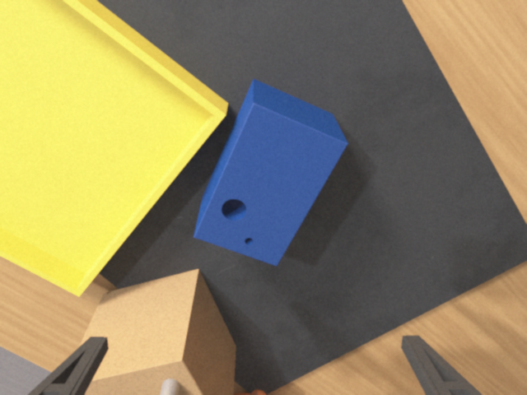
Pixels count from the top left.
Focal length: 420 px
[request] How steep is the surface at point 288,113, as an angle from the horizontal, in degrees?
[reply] 89
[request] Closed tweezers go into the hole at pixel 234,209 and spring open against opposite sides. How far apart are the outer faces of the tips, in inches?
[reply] 0.5
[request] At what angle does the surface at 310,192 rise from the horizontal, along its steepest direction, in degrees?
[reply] 0
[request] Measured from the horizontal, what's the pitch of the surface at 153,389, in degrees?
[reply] 0
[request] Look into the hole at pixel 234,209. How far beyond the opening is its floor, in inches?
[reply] 0.5
